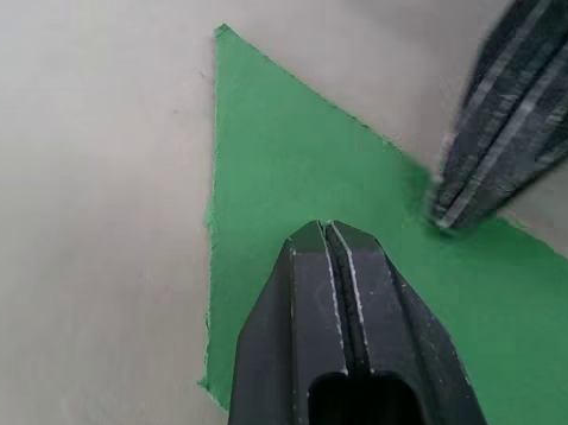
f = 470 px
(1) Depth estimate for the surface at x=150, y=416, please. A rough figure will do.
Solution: 94mm.
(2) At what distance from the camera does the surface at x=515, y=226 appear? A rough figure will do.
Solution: 110mm.
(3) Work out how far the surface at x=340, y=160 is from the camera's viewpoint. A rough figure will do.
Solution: 115mm.
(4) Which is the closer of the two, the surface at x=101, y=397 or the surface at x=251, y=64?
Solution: The surface at x=101, y=397.
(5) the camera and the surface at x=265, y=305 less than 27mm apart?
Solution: No.
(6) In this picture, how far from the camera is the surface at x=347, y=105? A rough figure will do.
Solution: 126mm.
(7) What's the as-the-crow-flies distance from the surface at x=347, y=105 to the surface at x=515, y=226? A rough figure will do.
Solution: 52mm.
